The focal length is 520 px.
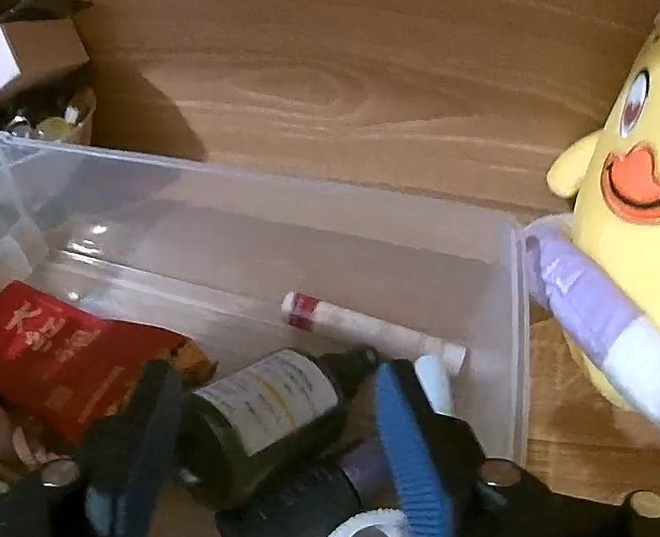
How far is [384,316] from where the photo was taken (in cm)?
24.6

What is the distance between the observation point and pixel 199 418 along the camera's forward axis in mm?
145

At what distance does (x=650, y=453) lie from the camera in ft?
0.652

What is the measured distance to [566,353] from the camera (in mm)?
240

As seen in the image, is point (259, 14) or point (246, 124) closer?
point (259, 14)

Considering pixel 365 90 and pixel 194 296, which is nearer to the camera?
pixel 194 296

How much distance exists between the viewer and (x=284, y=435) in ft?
0.507

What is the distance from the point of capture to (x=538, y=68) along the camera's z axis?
0.829ft

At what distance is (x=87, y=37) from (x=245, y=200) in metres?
0.188

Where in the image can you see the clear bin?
(516, 345)

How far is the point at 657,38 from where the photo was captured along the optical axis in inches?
6.74

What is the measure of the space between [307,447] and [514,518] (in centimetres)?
10.5

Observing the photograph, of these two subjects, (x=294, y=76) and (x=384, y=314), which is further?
(x=294, y=76)

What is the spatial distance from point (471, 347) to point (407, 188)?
0.425 feet

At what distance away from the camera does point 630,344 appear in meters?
0.149

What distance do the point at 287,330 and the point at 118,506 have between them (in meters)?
0.178

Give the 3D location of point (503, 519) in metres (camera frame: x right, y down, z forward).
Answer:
(0.027, 0.038, 0.070)

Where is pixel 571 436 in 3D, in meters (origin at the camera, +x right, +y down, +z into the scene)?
(0.109, 0.075, 0.208)
